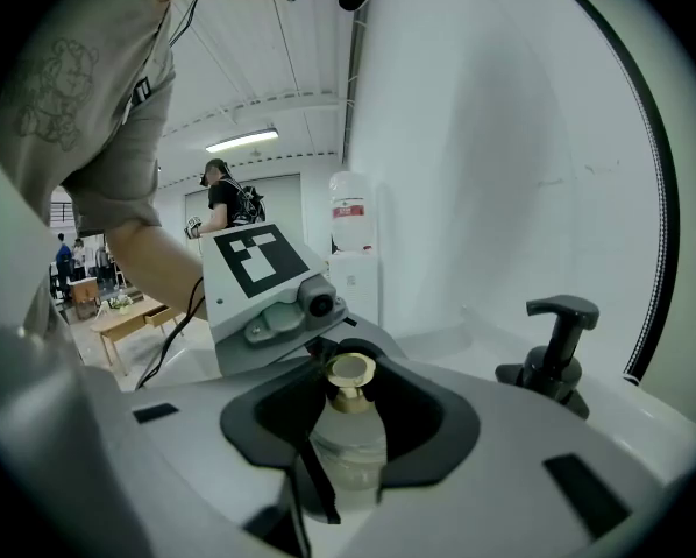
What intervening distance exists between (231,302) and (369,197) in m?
1.00

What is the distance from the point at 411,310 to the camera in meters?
0.64

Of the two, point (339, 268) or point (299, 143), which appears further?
point (299, 143)

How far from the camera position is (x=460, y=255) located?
0.34m

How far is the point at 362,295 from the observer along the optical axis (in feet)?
3.37

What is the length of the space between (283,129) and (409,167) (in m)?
3.14

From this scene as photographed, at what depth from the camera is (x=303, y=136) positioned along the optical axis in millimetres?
2699

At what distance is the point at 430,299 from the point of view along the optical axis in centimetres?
48.8

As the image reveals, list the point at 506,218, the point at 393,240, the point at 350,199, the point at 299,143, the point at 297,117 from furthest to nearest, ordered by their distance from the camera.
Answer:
the point at 299,143, the point at 297,117, the point at 350,199, the point at 393,240, the point at 506,218

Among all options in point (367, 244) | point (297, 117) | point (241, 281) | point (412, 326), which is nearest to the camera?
point (241, 281)

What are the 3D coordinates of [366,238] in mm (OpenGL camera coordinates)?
(106, 240, -1016)

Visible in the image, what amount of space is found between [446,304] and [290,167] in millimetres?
4482

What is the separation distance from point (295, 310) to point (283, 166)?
182.56 inches

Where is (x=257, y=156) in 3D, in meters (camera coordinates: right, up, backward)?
(-2.043, 2.744, -3.226)

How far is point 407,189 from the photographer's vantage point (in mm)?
580

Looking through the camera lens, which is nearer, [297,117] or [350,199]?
[350,199]

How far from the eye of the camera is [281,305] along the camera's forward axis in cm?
12.6

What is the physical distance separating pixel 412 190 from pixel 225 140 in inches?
117.87

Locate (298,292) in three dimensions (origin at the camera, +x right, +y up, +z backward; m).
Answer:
(-0.037, -0.011, -0.129)

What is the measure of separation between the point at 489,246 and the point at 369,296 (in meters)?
0.81

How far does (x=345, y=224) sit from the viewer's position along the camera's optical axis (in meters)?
0.98

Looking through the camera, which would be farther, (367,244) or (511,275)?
(367,244)

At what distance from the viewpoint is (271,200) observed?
3919 millimetres
